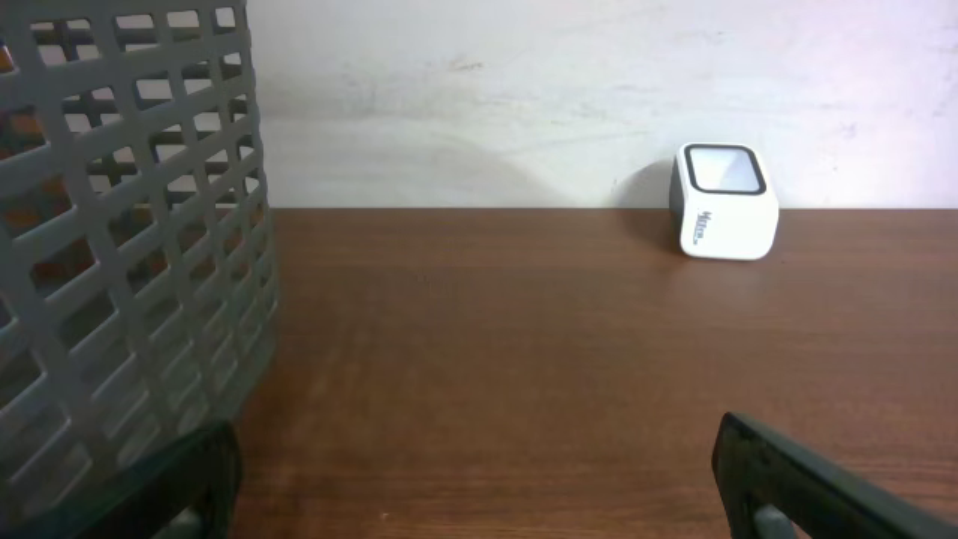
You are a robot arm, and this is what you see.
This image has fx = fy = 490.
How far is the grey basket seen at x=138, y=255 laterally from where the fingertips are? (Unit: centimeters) Left by 14.4 cm.
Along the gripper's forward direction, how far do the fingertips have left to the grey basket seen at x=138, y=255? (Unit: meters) 0.115 m.
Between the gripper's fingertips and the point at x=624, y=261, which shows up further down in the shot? The gripper's fingertips.
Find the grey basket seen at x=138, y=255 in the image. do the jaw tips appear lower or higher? Lower.
